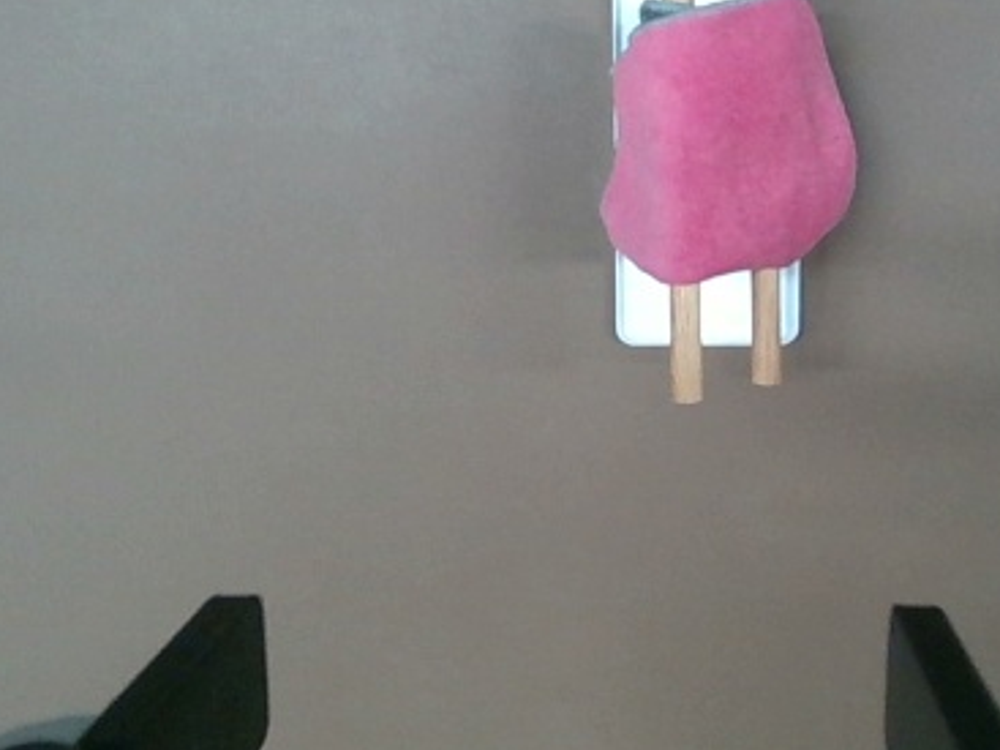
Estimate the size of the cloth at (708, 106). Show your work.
Physical span ≈ 12.2 cm
Opposite edges: (683, 14), (753, 269)
Apparent span = sqrt((753 - 683)^2 + (269 - 14)^2) = 264 px
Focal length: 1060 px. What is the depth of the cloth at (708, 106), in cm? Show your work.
Depth = focal length * physical span / apparent span = 1060 * 12.2 / 264 = 49.0 cm
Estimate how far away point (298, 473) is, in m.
0.644
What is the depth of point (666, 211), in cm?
48.1
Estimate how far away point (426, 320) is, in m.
0.630
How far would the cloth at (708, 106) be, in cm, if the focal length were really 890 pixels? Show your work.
Depth = focal length * physical span / apparent span = 890 * 12.2 / 264 = 41.1 cm
